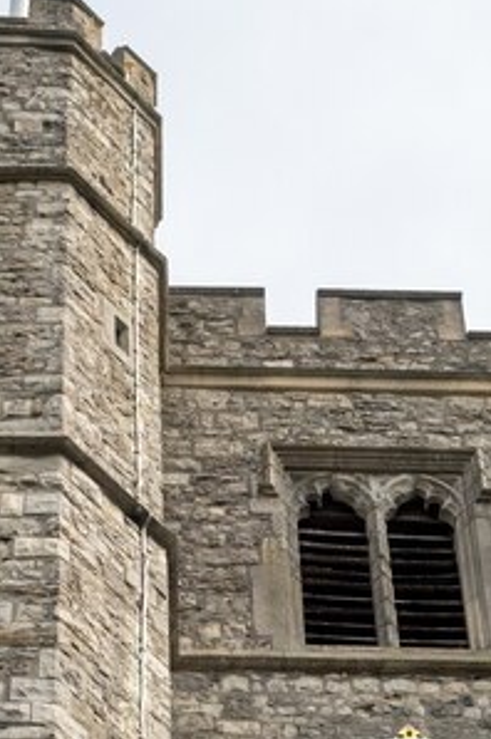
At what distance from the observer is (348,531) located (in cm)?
1732

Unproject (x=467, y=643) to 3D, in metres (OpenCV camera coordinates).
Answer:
(1.30, 1.61, 16.25)

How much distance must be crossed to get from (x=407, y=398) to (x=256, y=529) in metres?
1.93

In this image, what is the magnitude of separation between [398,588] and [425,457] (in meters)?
1.17

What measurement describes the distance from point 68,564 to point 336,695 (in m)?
2.68

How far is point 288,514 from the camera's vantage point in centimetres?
1713

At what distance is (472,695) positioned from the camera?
15488 millimetres

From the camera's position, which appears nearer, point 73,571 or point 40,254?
point 73,571

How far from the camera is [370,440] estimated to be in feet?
58.5

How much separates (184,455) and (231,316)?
1.78m

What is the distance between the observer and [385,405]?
18.2m

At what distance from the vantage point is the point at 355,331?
19.0m

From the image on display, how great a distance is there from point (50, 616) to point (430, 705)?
3.29 m

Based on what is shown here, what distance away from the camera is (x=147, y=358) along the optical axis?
53.4 ft

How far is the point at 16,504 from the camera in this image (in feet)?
44.8

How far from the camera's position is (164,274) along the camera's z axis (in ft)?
57.1

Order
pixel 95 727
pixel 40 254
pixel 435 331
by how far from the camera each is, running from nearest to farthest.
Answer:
pixel 95 727, pixel 40 254, pixel 435 331

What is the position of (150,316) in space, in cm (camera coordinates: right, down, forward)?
(-58, -32, 1675)

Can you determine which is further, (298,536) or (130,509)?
(298,536)

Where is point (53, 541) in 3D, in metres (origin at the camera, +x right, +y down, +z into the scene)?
(-0.93, 0.83, 13.38)

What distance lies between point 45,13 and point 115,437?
457 centimetres

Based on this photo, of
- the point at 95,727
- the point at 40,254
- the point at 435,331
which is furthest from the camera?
the point at 435,331

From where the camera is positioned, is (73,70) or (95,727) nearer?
(95,727)
